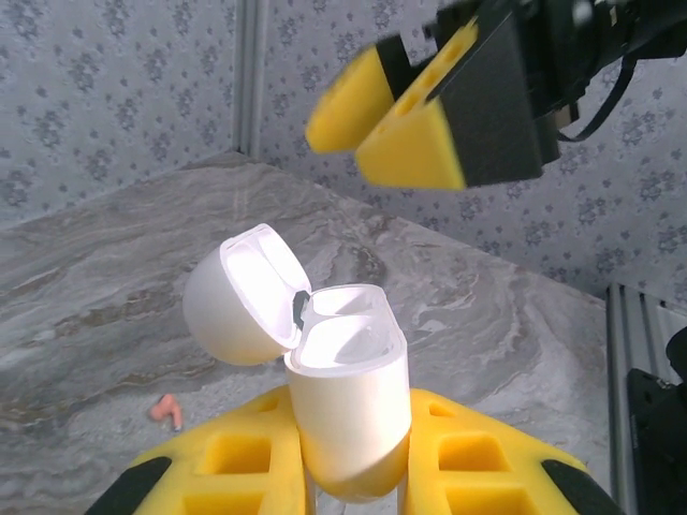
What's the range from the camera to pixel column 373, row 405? 6.6 centimetres
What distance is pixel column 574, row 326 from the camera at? 55.6 centimetres
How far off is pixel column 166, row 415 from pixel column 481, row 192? 57.6 centimetres
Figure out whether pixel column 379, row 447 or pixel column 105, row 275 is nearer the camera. Pixel column 379, row 447
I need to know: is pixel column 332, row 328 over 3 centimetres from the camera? Yes
